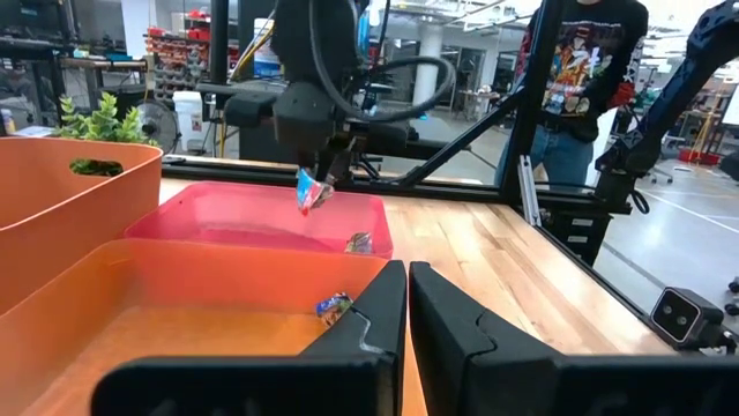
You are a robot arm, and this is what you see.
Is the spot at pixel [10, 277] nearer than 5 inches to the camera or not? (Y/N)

N

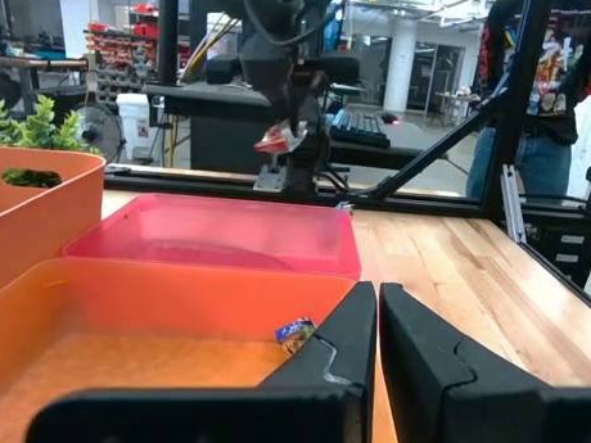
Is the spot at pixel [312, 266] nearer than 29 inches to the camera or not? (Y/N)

Y

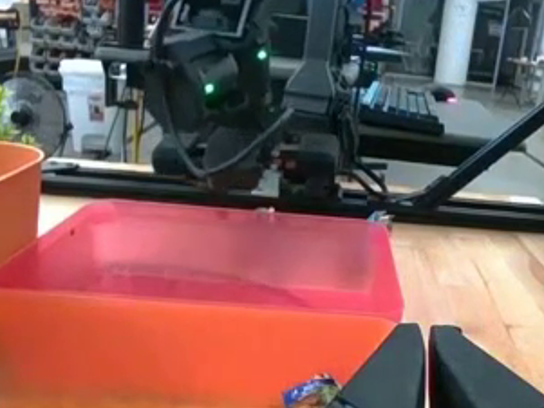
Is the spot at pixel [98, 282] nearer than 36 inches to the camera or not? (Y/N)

Y

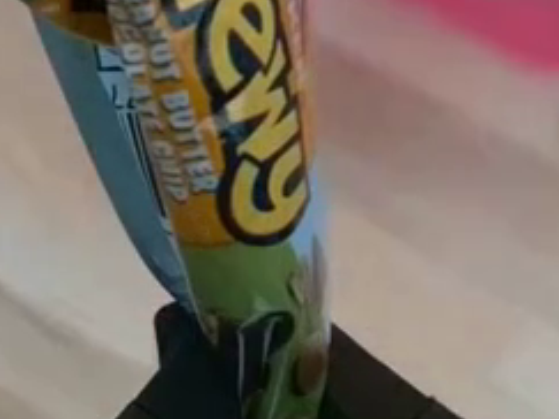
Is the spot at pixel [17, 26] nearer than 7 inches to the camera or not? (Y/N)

N

